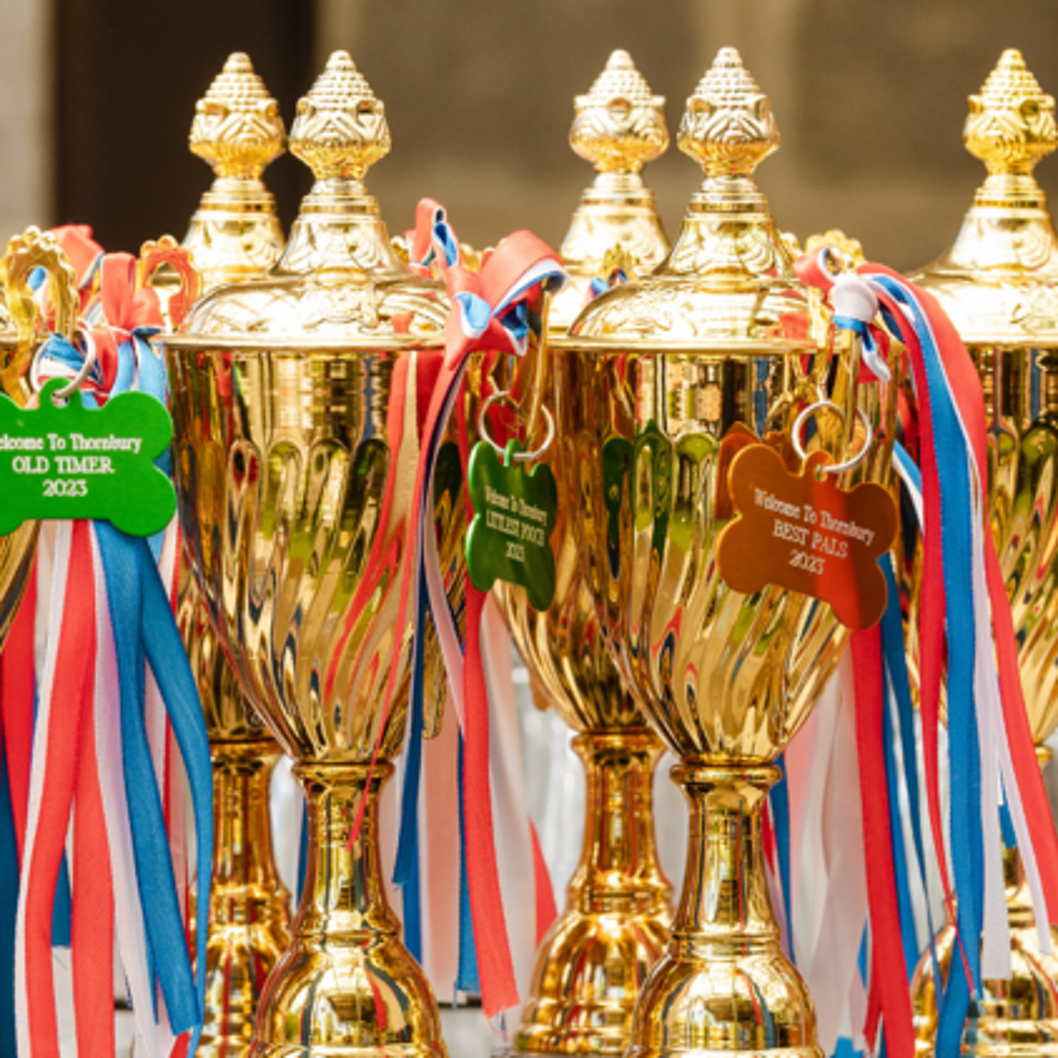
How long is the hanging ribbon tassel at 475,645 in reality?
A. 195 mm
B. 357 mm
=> A.
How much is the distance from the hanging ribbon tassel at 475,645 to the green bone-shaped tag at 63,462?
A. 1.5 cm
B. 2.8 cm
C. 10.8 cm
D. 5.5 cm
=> C.
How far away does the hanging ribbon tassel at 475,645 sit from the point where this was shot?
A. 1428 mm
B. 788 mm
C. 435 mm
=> B.
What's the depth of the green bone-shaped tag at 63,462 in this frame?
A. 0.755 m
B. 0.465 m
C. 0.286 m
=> A.
